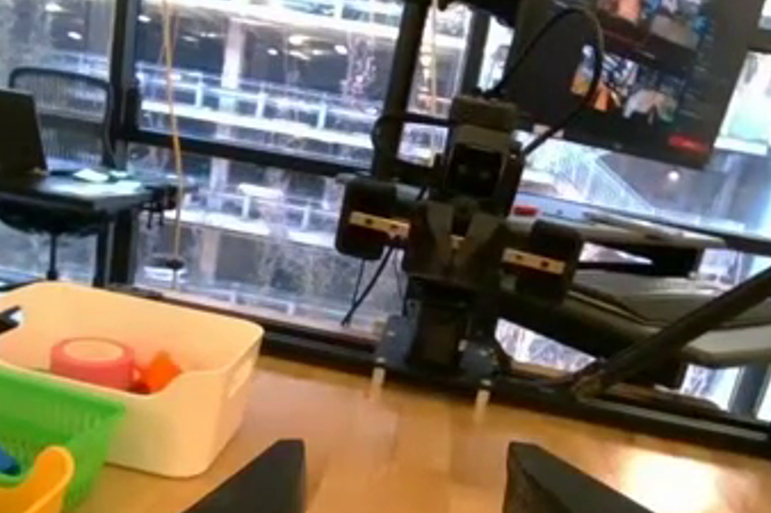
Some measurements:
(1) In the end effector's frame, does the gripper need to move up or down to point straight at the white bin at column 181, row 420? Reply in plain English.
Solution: Go down.
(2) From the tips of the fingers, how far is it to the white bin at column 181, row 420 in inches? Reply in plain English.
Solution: It measures 15.5 inches.
